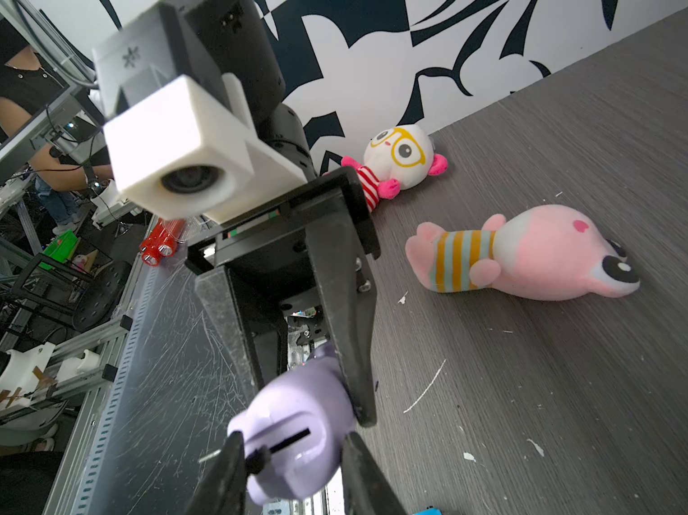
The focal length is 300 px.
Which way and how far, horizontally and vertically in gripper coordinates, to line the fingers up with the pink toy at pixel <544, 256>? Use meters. right 0.238, down 0.032
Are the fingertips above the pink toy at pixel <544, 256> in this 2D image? no
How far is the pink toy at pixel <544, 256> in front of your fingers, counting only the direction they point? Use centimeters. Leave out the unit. 21.3
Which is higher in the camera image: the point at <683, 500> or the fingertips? the fingertips
